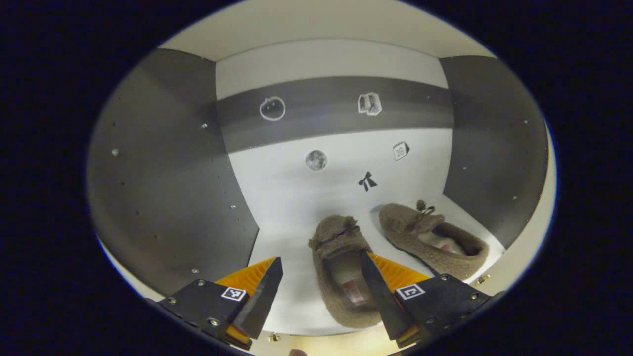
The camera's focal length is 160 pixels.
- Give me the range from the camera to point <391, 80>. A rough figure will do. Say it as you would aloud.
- Nine inches
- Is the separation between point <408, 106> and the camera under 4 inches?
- No
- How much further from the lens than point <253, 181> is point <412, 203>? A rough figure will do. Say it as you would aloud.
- Two inches
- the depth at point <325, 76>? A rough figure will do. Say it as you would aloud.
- Nine inches
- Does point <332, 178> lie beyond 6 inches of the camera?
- Yes
